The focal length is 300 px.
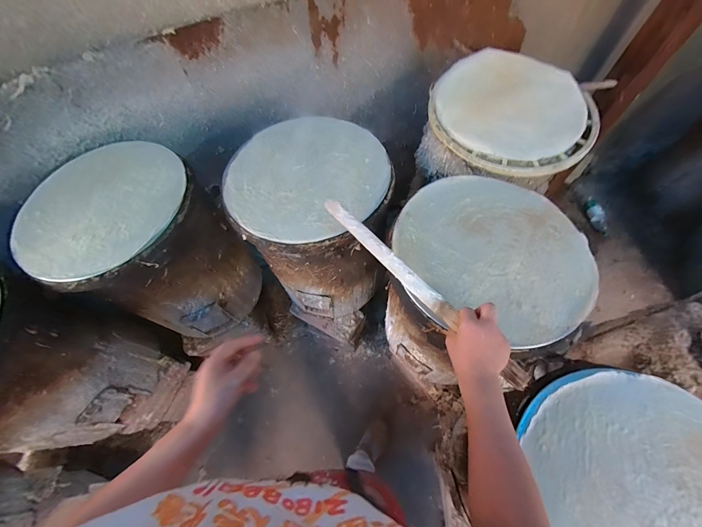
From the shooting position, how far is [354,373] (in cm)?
132.9

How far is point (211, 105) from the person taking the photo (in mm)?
924

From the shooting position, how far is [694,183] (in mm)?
1501

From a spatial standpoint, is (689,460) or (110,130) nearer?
(689,460)

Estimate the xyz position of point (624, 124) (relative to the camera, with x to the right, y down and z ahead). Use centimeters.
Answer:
(151.6, -76.7, 168.3)

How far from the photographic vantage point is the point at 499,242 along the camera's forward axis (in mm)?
597

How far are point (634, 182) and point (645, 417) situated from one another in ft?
6.358

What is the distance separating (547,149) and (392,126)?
1.916 ft

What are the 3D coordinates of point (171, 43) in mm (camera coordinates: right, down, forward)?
(-442, -542, 749)

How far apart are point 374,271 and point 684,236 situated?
177.9cm

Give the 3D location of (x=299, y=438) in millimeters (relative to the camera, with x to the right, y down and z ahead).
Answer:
(-211, 725, 1258)

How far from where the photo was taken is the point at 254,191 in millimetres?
669

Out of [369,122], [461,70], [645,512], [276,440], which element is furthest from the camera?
[276,440]

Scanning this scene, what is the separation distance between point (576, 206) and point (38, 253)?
221.7cm

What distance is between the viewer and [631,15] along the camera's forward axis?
3.608 feet

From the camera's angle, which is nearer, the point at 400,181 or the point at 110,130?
the point at 110,130

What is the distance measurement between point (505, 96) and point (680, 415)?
2.419 feet

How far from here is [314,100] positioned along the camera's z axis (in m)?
1.023

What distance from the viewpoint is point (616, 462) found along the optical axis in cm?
44.5

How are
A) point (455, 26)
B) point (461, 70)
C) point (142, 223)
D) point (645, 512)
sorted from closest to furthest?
point (645, 512) < point (142, 223) < point (461, 70) < point (455, 26)

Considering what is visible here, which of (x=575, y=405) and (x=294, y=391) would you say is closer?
(x=575, y=405)

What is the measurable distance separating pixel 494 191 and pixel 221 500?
2.232 ft

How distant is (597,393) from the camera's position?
49.2cm
